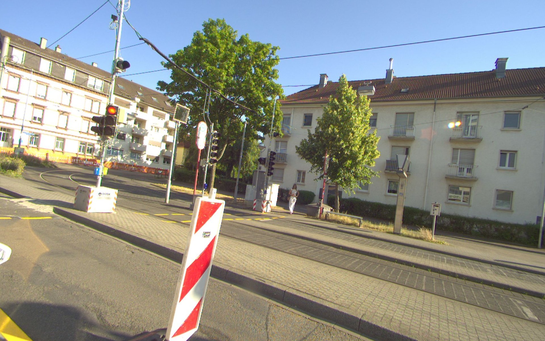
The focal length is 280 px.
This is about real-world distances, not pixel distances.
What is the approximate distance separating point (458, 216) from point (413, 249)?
35.8 feet

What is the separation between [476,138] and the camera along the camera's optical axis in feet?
71.8

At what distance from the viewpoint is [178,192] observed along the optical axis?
64.3ft

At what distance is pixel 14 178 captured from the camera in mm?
12660

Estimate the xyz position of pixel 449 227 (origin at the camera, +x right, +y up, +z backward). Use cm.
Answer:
(1191, -319, -1898)

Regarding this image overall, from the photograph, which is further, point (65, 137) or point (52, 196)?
point (65, 137)

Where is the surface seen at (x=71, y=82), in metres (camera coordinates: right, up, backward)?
(-29.98, 13.62, -41.56)

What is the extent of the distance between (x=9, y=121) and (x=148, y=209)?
4018cm

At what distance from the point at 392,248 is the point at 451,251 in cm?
236

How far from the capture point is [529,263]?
10.2 metres

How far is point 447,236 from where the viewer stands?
17227mm

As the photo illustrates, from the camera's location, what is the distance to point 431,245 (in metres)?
11.2

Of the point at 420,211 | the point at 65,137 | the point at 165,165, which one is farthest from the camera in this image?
the point at 165,165

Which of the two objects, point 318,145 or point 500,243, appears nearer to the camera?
point 318,145

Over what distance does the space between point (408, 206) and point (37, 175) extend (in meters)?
27.0

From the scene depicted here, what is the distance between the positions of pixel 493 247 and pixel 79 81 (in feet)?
173

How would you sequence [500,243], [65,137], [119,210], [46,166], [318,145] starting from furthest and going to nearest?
[65,137] → [46,166] → [500,243] → [318,145] → [119,210]

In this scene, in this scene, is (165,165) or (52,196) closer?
(52,196)

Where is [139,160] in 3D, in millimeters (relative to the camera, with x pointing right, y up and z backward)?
(-24798, 3171, -51591)

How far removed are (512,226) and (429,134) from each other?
9.11m

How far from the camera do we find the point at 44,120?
3951 centimetres

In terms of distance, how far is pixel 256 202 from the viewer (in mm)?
15436

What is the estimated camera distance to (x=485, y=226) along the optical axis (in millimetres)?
17866
